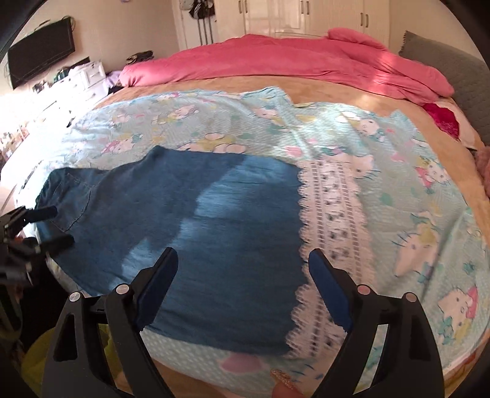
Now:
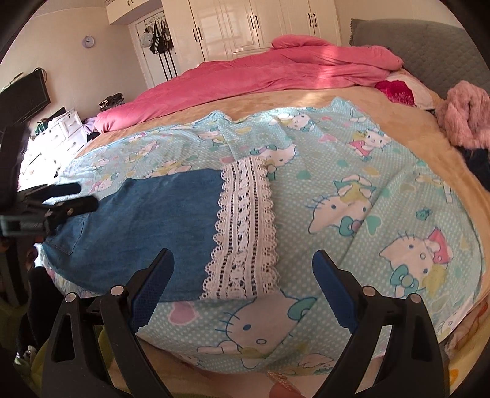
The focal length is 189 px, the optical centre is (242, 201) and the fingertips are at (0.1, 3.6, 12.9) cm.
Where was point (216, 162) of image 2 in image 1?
[279, 150]
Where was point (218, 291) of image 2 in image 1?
[313, 351]
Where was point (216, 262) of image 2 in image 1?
[307, 309]
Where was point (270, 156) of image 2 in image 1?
[349, 163]
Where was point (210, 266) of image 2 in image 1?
[298, 313]
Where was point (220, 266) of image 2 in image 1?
[313, 316]
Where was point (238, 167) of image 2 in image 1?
[320, 170]
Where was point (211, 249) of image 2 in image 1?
[296, 286]
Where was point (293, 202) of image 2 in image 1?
[380, 232]
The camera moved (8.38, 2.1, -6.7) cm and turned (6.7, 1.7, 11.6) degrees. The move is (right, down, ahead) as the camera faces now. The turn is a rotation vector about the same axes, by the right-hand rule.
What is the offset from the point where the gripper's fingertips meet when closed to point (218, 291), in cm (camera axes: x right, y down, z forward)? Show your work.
Match in image 1: (313, 351)
Lens distortion: too large to triangulate
Depth ≈ 14.7 cm
Right of the camera ≈ -2.1 cm
Down from the camera ≈ 7.7 cm
From the fingertips = (right, down, depth) − fingertips = (-2.1, 7.7, 14.7) − (0.1, 3.6, 12.9) = (-2.2, 4.1, 1.8) cm
If I closed now, would that point be between the fingertips? no
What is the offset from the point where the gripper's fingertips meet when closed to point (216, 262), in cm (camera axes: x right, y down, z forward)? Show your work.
Match in image 1: (307, 309)
Lens distortion: too large to triangulate
Depth ≈ 17.6 cm
Right of the camera ≈ -2.5 cm
Down from the camera ≈ 6.0 cm
From the fingertips = (right, down, depth) − fingertips = (-2.5, 6.0, 17.6) − (0.1, 3.6, 12.9) = (-2.6, 2.4, 4.7) cm
If I closed now, would that point be between the fingertips? no
